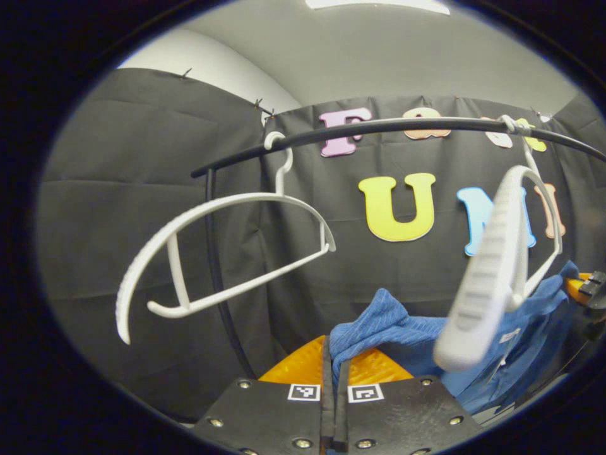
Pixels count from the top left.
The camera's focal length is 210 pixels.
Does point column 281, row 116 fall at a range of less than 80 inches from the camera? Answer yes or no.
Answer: yes
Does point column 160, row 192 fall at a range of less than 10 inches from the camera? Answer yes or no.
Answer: no
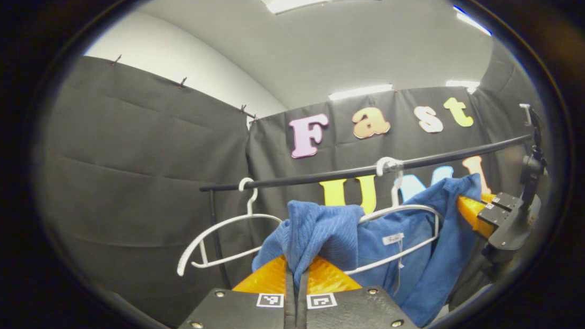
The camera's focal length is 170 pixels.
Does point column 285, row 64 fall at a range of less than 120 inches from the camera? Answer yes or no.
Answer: yes
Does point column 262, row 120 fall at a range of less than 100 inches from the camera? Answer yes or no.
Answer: yes
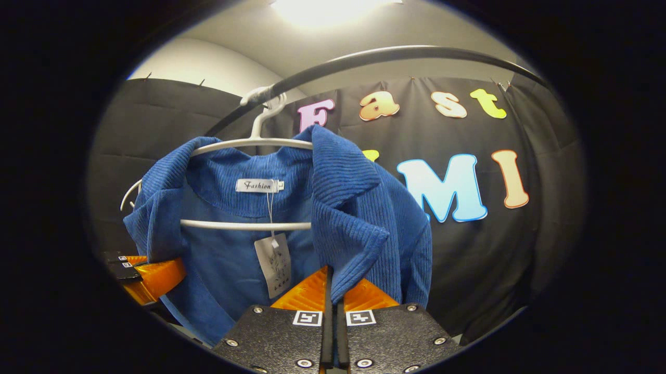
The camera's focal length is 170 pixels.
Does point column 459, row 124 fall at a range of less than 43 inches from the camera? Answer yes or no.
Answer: yes
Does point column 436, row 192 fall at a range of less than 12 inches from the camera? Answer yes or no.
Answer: no
